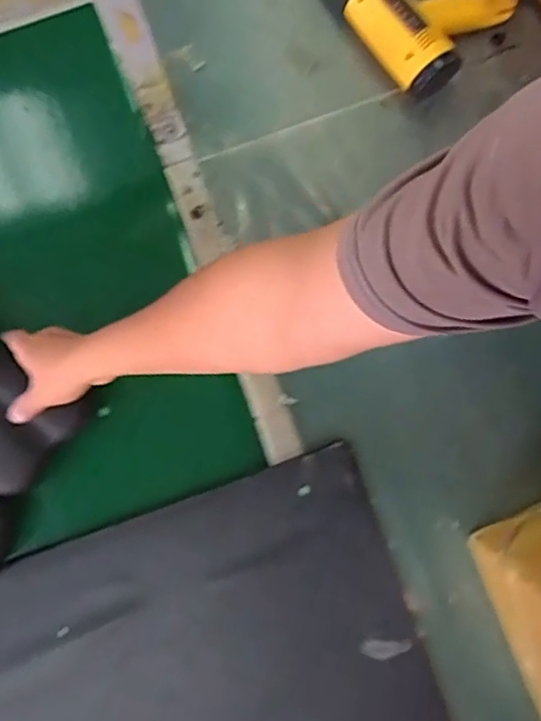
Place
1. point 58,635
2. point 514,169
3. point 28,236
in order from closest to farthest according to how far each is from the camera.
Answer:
1. point 514,169
2. point 58,635
3. point 28,236

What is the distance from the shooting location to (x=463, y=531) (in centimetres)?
77.0

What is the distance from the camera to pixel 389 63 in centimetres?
76.4

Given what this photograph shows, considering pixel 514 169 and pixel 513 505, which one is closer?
pixel 514 169

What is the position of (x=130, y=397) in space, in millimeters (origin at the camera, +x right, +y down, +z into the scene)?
(-164, 39, 775)

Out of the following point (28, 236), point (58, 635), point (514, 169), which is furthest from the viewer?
point (28, 236)

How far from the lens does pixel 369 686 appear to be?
0.760 m

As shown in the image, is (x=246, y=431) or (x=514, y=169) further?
(x=246, y=431)

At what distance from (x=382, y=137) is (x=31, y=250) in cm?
66.2

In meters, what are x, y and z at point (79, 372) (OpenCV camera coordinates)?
(-0.186, 0.008, 0.637)

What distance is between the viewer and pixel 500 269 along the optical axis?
30.8 centimetres

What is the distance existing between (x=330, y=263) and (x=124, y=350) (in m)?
0.235

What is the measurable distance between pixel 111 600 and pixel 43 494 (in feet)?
0.454

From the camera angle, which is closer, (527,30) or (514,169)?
(514,169)

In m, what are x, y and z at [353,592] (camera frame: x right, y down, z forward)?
(0.091, 0.250, 0.766)

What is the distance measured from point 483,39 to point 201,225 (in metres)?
0.431

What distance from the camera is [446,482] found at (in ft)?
2.563

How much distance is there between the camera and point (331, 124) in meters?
0.795

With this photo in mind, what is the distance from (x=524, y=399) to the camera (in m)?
0.770

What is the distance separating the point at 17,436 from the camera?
717mm

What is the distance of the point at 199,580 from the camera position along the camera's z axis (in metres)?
0.759

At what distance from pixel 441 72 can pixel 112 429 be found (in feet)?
1.881

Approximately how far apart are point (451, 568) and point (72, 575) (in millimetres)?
418
